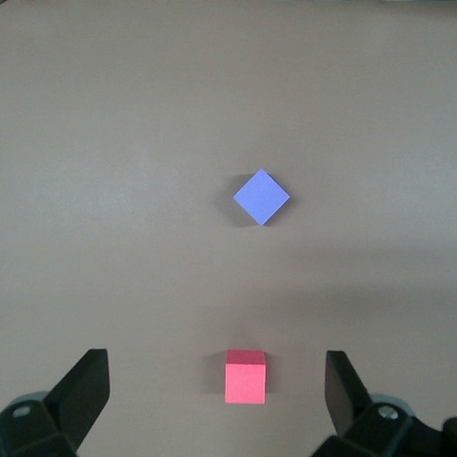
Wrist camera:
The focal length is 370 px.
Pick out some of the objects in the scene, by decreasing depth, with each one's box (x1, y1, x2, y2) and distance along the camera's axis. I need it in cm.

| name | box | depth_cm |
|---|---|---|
| pink cube | [226, 349, 266, 404] | 55.4 |
| blue cube | [233, 169, 289, 226] | 54.5 |

